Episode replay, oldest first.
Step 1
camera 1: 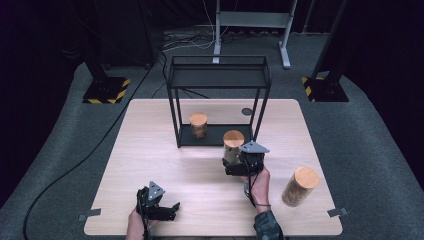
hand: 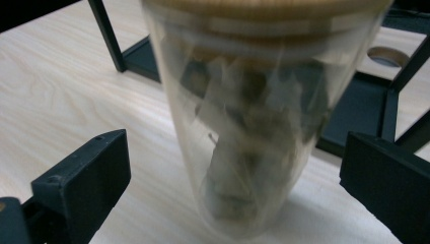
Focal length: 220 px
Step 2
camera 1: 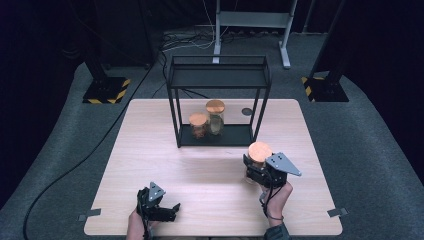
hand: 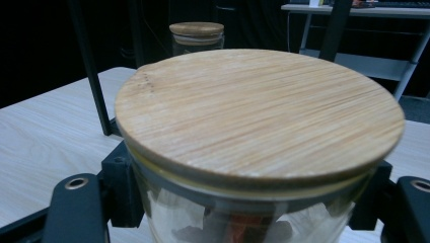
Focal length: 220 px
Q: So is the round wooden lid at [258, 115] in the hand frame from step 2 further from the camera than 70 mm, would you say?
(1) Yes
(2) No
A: (2)
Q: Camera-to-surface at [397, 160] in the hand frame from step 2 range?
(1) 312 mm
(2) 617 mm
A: (1)
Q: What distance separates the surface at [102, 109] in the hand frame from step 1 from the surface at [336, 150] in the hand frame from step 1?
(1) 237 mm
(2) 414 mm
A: (1)
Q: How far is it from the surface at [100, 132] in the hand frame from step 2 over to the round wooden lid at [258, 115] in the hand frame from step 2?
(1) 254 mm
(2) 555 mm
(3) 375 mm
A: (3)
